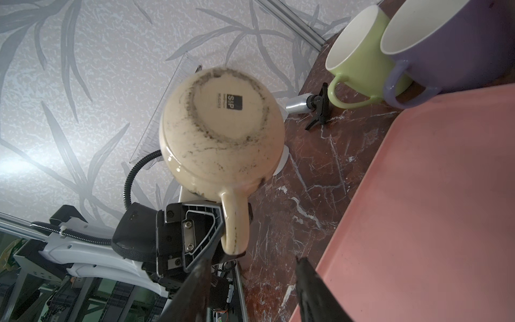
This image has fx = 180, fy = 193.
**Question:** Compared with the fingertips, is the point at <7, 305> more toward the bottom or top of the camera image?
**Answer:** bottom

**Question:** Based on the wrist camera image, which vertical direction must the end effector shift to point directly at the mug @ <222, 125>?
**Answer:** up

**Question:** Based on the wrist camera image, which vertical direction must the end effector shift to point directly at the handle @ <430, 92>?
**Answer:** up

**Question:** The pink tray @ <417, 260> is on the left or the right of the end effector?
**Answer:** right

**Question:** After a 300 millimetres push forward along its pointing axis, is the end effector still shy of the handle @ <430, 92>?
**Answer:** no

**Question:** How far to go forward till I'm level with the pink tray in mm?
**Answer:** 47 millimetres

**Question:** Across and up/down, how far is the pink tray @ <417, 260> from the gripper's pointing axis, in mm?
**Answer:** right 155 millimetres, then down 63 millimetres

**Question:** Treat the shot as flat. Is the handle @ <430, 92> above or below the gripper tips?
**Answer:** above

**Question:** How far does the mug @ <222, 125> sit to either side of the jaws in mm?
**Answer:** left 17 millimetres

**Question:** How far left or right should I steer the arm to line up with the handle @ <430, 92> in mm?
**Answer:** right 203 millimetres

